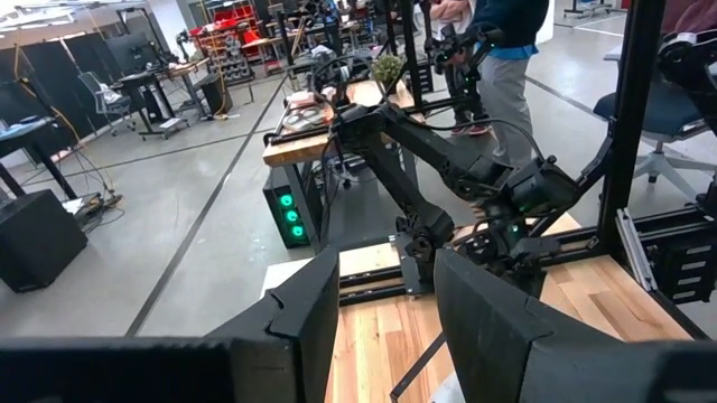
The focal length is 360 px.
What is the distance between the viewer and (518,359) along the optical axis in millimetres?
62

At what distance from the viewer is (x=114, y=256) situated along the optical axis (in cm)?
303.8

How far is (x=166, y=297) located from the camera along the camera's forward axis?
242.5cm

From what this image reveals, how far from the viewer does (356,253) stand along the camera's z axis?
36.23 inches

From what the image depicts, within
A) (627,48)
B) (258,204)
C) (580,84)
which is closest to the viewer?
(627,48)

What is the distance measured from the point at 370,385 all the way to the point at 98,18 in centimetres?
667.3

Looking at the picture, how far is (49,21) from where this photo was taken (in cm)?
478.9

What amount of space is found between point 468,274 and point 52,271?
384.0cm

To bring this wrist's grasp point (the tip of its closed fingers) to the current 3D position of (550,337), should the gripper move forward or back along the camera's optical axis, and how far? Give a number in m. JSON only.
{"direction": "back", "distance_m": 0.052}

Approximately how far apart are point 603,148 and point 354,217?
2114 mm

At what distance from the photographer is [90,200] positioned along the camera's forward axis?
3.89 meters

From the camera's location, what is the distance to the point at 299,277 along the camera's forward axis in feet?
0.27

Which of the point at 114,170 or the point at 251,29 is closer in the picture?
the point at 114,170

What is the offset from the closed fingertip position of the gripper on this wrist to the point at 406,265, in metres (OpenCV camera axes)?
(0.091, 0.117, 0.700)

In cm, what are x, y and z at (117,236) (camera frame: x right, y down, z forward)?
(-226.7, 29.8, 334.6)

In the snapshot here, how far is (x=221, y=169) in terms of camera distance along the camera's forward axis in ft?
13.88

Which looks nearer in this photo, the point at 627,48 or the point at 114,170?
the point at 627,48

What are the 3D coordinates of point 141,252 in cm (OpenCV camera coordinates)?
(-183.3, 39.9, 301.4)

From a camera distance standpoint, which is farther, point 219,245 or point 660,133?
point 219,245

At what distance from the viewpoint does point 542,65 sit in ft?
15.75

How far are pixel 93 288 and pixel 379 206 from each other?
2246mm

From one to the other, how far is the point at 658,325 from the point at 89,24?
692.4cm

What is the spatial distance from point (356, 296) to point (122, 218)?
12.272ft

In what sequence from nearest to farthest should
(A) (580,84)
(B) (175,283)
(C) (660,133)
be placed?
1. (C) (660,133)
2. (B) (175,283)
3. (A) (580,84)

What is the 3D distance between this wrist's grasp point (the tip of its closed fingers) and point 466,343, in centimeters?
3.4

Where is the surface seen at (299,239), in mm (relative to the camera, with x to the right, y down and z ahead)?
(-428, 240, 2547)

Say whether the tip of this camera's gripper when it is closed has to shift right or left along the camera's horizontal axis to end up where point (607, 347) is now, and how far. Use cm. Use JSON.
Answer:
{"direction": "right", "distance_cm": 2.0}
